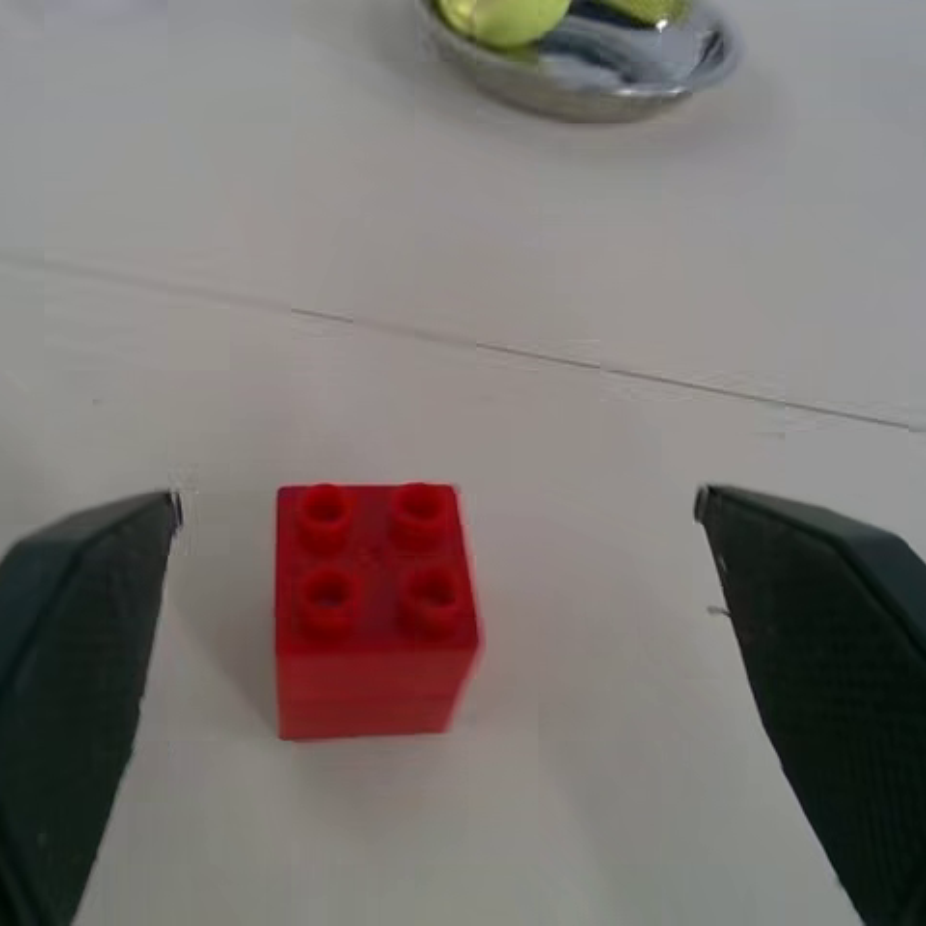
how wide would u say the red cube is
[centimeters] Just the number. 3.4
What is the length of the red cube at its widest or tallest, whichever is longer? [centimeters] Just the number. 4.7
